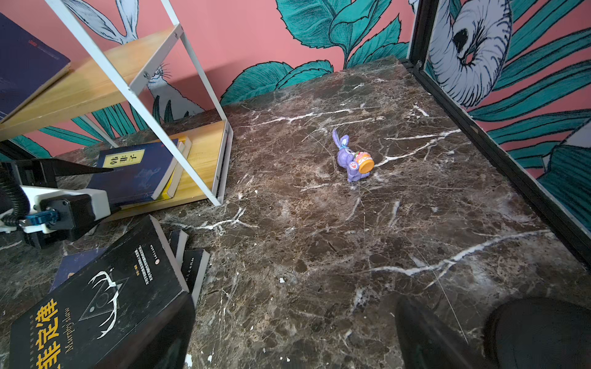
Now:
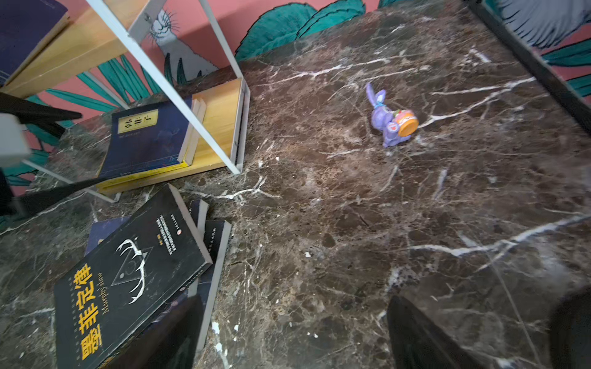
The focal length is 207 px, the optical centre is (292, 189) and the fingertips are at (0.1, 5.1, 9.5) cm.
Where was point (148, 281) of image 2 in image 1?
[120, 313]
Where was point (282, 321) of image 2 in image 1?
[256, 348]
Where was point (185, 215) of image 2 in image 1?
[165, 245]
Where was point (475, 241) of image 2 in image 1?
[423, 262]
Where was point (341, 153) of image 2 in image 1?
[313, 187]
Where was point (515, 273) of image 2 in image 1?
[456, 288]
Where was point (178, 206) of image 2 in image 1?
[158, 236]
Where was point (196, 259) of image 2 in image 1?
[173, 288]
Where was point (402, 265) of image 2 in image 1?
[365, 286]
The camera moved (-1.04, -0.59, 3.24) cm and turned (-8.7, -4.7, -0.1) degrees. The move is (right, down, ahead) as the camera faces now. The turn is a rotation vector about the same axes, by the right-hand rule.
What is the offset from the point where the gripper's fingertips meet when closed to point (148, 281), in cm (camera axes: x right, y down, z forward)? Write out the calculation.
Match in image 1: (120, 313)
Lens distortion: small, but non-square pixels can throw off triangulation
Depth ≈ 26.0 cm
Right of the camera ≈ -18.1 cm
Down from the camera ≈ 10.8 cm
Offset = (right, down, depth) - fingertips = (-18.1, 10.8, 26.0) - (0.1, 5.1, 9.5) = (-18.2, 5.7, 16.5) cm
If I closed now, would that point be between the fingertips? no
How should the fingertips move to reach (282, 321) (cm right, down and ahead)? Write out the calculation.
Match in image 1: (256, 348)
Lens distortion: small, but non-square pixels can throw off triangulation
Depth ≈ 23.5 cm
Right of the camera ≈ -1.2 cm
Down from the camera ≈ 14.0 cm
Offset = (right, down, depth) - fingertips = (-1.2, 14.0, 23.5) - (0.1, 5.1, 9.5) = (-1.3, 8.9, 14.0) cm
If I closed now, would that point be between the fingertips? no
